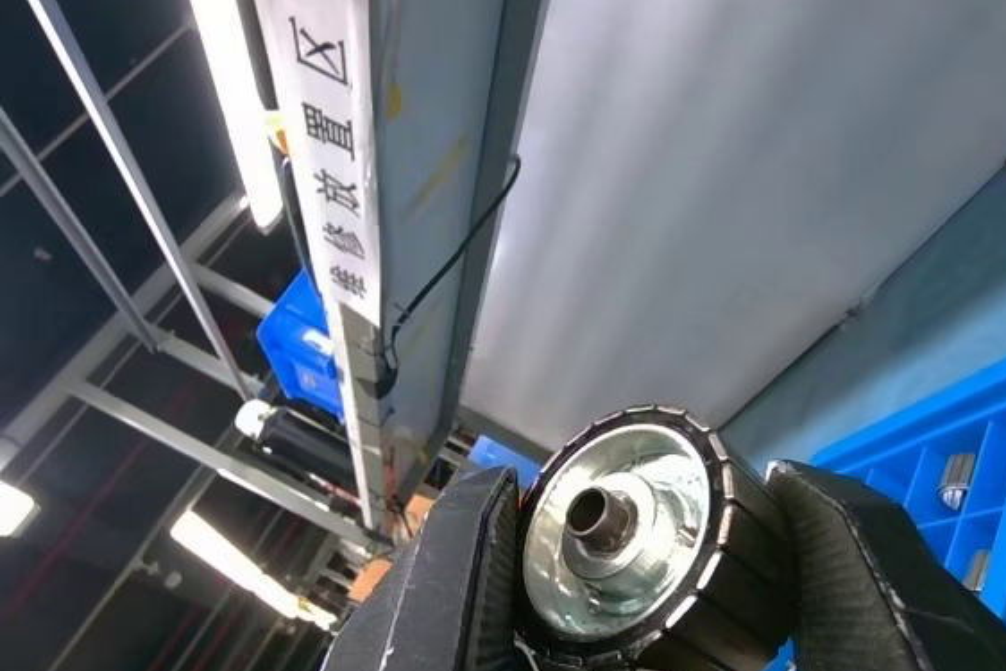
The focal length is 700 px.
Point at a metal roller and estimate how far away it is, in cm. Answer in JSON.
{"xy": [657, 568], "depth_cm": 8.1}
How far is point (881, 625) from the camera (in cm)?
6.3
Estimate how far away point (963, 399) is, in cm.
35.7
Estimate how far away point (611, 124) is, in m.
0.69
